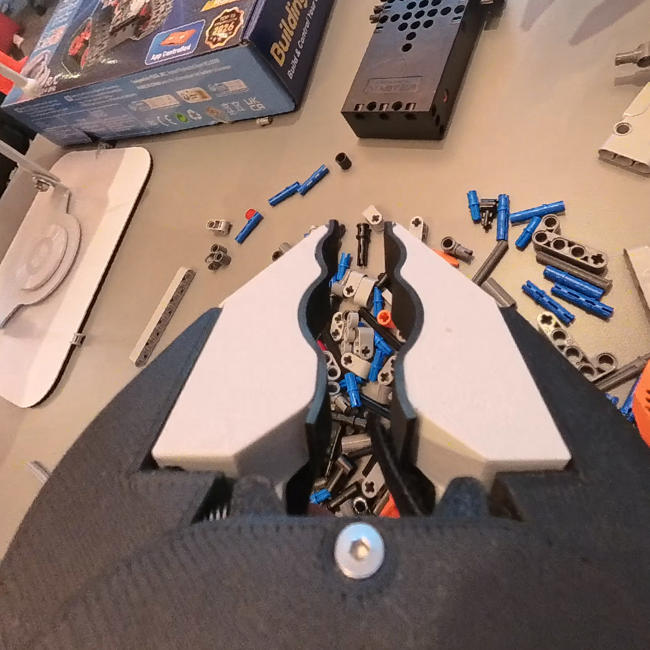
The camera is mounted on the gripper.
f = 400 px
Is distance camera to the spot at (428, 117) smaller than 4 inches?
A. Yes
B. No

B

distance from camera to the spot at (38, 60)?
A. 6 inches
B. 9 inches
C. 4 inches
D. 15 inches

D

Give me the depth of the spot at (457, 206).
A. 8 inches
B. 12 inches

A

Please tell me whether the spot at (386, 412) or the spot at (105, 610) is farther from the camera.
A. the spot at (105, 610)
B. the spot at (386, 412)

B

